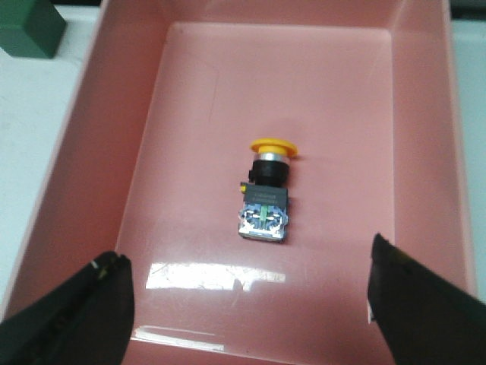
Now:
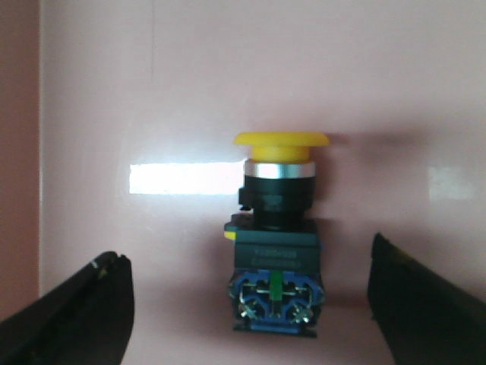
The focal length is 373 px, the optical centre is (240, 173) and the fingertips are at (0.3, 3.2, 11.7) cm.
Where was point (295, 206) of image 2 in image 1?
[278, 175]
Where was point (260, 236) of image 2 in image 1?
[258, 187]
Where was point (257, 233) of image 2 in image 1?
[256, 186]
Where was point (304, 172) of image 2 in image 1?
[284, 160]
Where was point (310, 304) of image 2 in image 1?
[280, 223]
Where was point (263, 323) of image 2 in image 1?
[255, 231]
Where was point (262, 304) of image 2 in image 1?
[255, 222]
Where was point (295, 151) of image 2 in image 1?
[280, 149]
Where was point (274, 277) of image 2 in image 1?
[263, 208]
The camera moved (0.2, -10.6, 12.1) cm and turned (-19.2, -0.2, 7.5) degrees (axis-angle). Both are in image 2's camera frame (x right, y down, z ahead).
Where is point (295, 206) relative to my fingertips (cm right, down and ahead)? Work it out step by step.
In image 1: (278, 175)
Lens distortion: small
Without the rotation = (278, 175) rotated by (19.2, 0.2, -7.5) degrees = (273, 40)
Disparity in y = 40 - 206 = -166 px
Pixels from centre = 40 - 173 = -133 px
Depth = (focal length · move down - pixels from centre · move ahead) / disparity = (373 · (-10.6) - (-133) · 12.1) / (-166) = (-3953.8 - (-1609.3)) / (-166) = -2344.5 / (-166) = 14.1 cm
Right of the camera = (x - centre x) · depth / focal length = (295 - 240) · 14.1 / 373 = 2.1 cm
Down from the camera = (y - centre y) · depth / focal length = (206 - 173) · 14.1 / 373 = 1.2 cm
Offset = (right, down, depth) - fingertips = (2.1, 1.2, 14.1) - (0.3, 3.2, 11.7) = (1.8, -2.0, 2.4) cm
If I closed now, would that point be between the fingertips? no
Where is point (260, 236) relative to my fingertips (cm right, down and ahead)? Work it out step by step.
In image 1: (258, 187)
Lens distortion: small
Without the rotation = (258, 187) rotated by (19.2, 0.2, -7.5) degrees = (253, 56)
Disparity in y = 56 - 236 = -180 px
Pixels from centre = 56 - 173 = -117 px
Depth = (focal length · move down - pixels from centre · move ahead) / disparity = (373 · (-10.6) - (-117) · 12.1) / (-180) = (-3953.8 - (-1415.7)) / (-180) = -2538.1 / (-180) = 14.1 cm
Right of the camera = (x - centre x) · depth / focal length = (260 - 240) · 14.1 / 373 = 0.8 cm
Down from the camera = (y - centre y) · depth / focal length = (236 - 173) · 14.1 / 373 = 2.4 cm
Offset = (right, down, depth) - fingertips = (0.8, 2.4, 14.1) - (0.3, 3.2, 11.7) = (0.5, -0.8, 2.4) cm
If I closed now, would that point be between the fingertips? no
